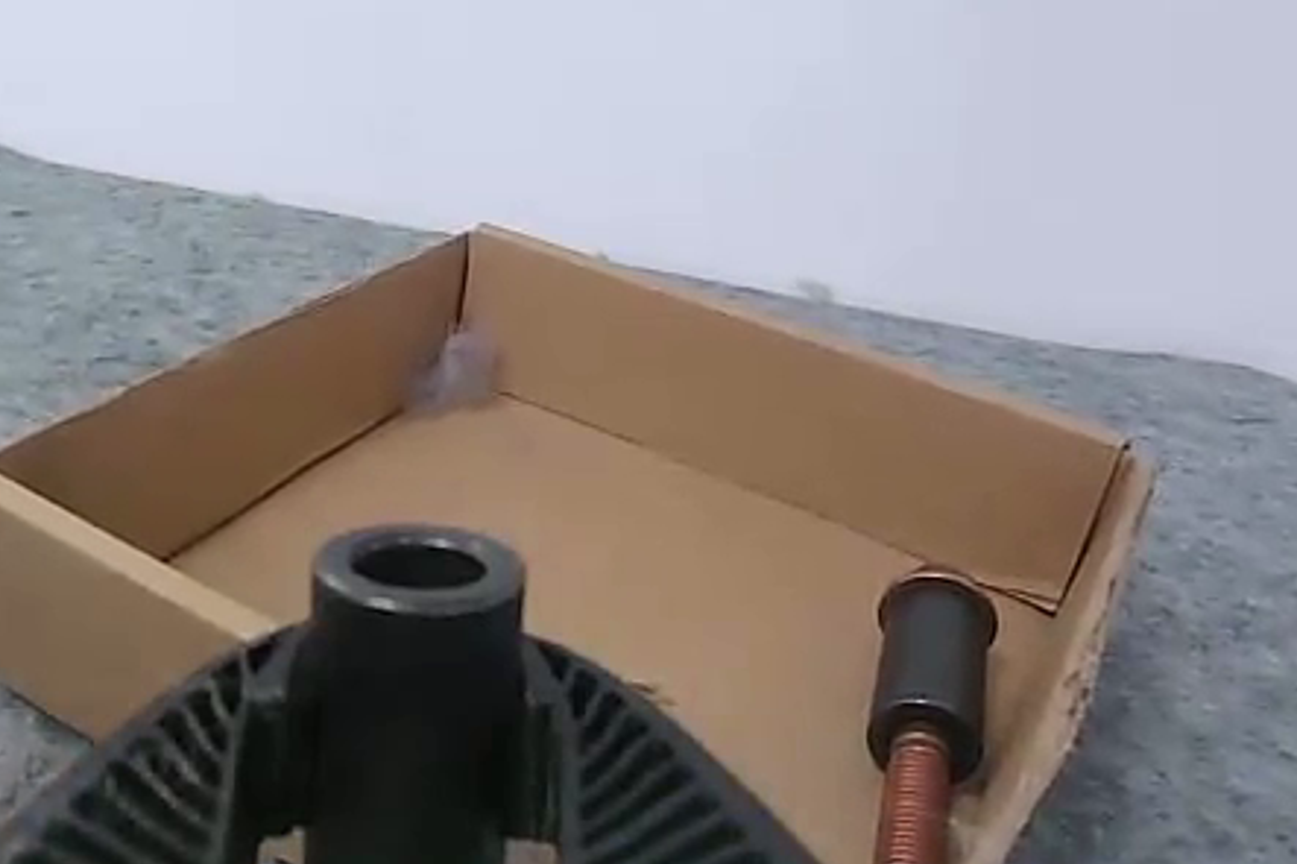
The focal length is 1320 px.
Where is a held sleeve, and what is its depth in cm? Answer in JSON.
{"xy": [414, 754], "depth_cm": 11.3}
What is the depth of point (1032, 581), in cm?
26.3
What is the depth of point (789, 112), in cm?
40.3
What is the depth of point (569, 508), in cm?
27.8
